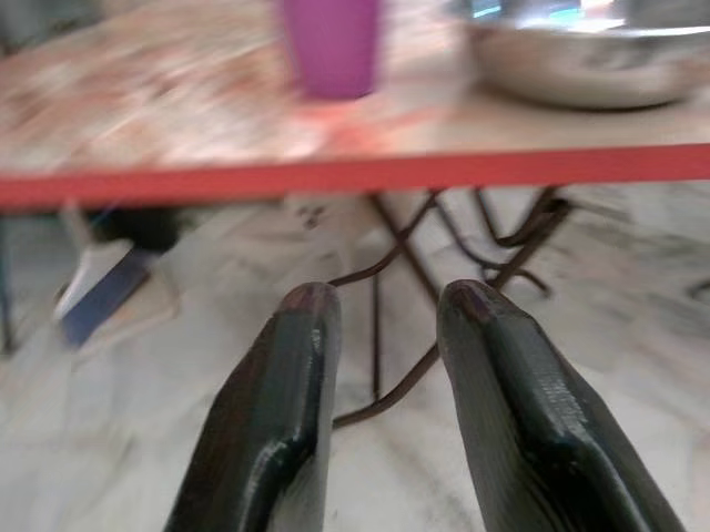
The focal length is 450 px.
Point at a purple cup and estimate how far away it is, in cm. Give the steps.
Pixel: (330, 45)
Endpoints: (291, 49), (377, 49)
Size in pixels = 377 − 291 = 86 px
Actual size ≈ 5.1 cm
Distance from the camera = focal length × actual size ÷ size in pixels = 450 × 5.1 ÷ 86 = 26.7 cm
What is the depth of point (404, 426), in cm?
94.0
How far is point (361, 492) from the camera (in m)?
0.843
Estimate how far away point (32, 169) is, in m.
0.235
